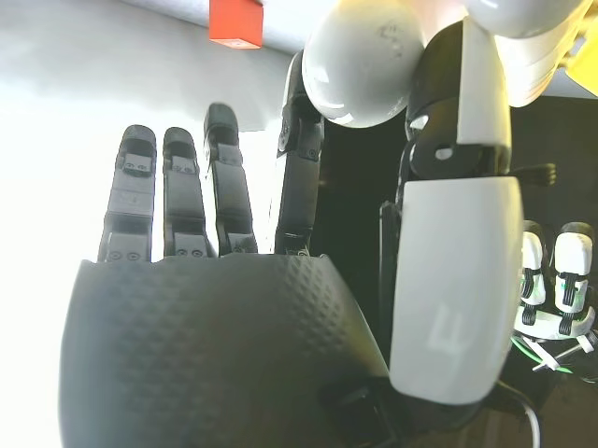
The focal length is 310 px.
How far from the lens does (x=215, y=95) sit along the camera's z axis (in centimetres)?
40.9

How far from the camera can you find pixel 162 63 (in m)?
0.345

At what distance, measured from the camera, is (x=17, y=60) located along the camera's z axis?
0.818ft

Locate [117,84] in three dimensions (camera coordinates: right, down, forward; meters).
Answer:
(-0.197, -0.166, 0.313)

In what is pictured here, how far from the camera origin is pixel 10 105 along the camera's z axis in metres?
0.252

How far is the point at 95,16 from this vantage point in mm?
286

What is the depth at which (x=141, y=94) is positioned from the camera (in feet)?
1.098

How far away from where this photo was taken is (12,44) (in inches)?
9.66

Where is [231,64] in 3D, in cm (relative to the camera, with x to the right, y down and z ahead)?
(-10.6, -24.8, 42.0)

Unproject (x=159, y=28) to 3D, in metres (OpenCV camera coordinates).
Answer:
(-0.165, -0.241, 0.336)

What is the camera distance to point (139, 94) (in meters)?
0.334

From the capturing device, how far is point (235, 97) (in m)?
0.437
